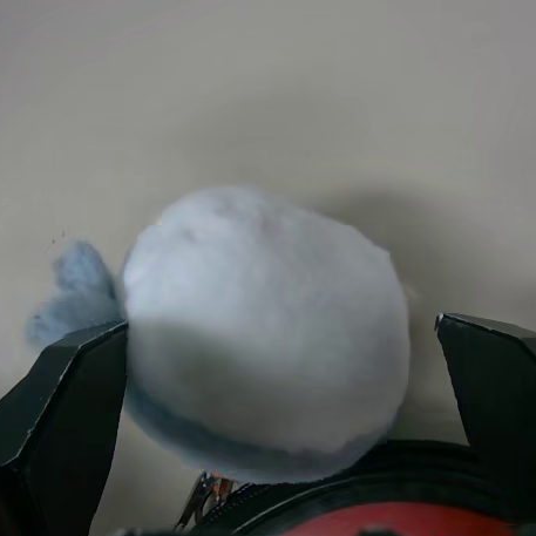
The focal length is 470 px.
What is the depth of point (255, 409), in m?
0.09
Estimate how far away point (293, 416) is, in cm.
9.0
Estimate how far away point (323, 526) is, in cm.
12.1
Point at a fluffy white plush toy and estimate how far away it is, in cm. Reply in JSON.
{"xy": [264, 311], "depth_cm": 8.8}
